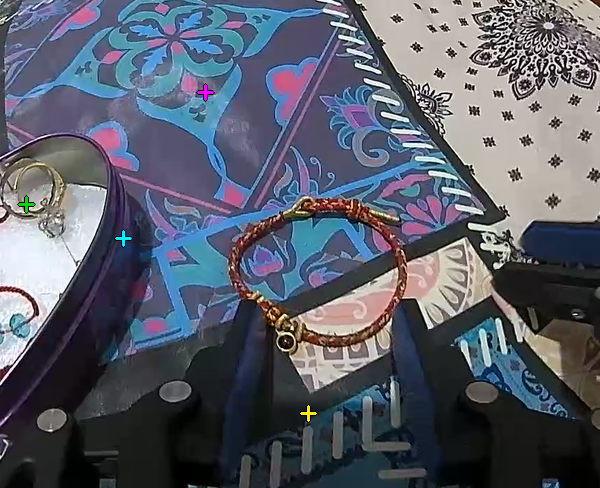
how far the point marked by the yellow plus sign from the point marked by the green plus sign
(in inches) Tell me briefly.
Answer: 4.7 inches or so.
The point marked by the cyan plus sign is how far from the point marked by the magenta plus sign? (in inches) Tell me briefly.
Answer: Approximately 3.3 inches.
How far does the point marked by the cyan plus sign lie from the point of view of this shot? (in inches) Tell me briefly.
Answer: Depth: 5.0 inches.
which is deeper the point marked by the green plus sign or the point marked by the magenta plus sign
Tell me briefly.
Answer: I'd go with the point marked by the magenta plus sign.
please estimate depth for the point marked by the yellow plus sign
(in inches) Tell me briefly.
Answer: Roughly 4.8 inches from the viewpoint.
